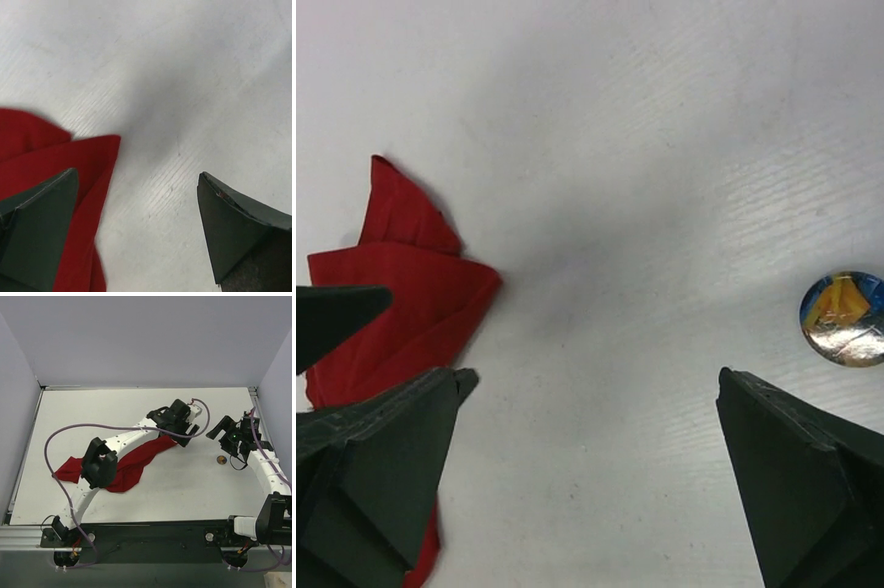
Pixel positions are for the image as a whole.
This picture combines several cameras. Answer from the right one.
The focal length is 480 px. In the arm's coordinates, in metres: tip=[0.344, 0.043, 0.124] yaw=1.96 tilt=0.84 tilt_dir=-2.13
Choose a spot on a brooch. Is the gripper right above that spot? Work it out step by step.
Brooch: pixel (853, 319)
Going straight down, the gripper lands at: (710, 288)
Error right in the picture ≈ 0.067 m
Error up in the picture ≈ -0.005 m
Picture right, in the arm's axes = (cos(yaw), sin(yaw)) = (cos(1.96), sin(1.96)) = (-0.379, 0.925)
Picture up, in the arm's axes = (-sin(yaw), cos(yaw)) = (-0.925, -0.379)
Move = error right × picture right + error up × picture up = 0.067 × (-0.379, 0.925) + (-0.005) × (-0.925, -0.379) = (-0.021, 0.064) m
Target = tip + move = (0.344, 0.043) + (-0.021, 0.064) = (0.323, 0.107) m
Distance to move = √((-0.021)² + 0.064²) = 0.067 m
Lined up (within 0.02 m)? 0.067 ≥ 0.02, so no
